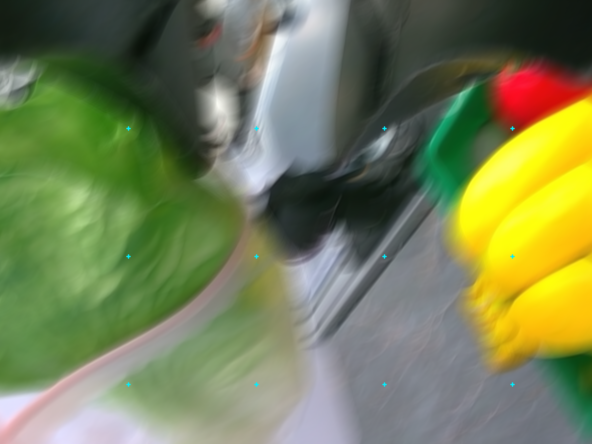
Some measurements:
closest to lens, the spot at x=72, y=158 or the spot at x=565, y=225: the spot at x=72, y=158
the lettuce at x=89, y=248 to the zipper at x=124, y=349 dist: 3.1 centimetres
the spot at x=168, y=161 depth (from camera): 13.1 centimetres
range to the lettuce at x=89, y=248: 12.4 centimetres
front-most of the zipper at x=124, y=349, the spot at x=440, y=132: the zipper at x=124, y=349
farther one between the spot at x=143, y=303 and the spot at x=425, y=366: the spot at x=425, y=366
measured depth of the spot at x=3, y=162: 13.3 centimetres
